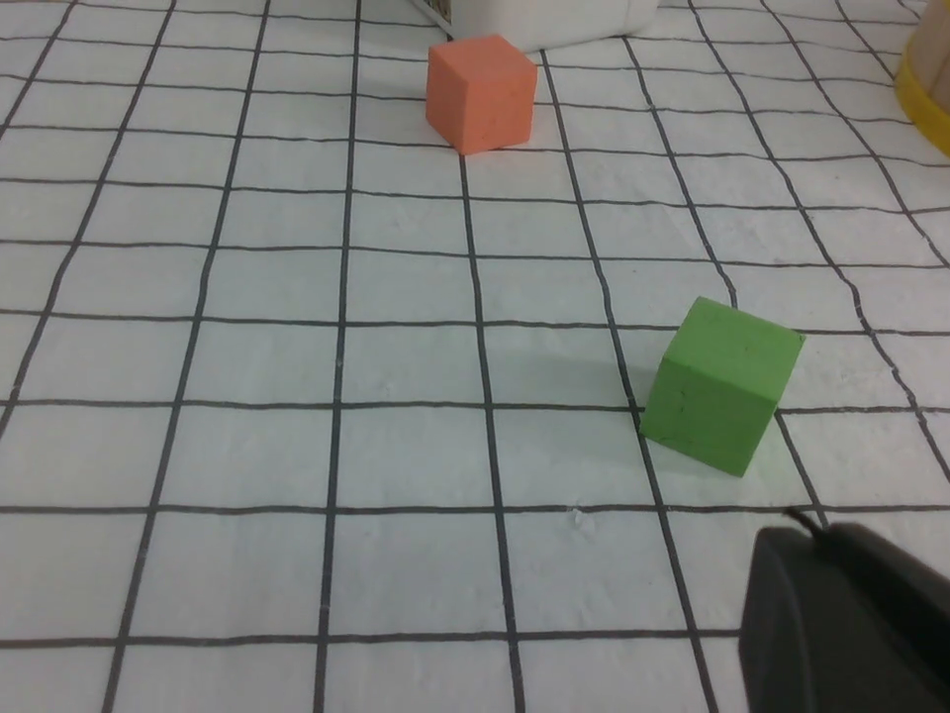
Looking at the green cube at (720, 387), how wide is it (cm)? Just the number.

3.7

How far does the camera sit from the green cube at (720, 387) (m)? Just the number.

0.279

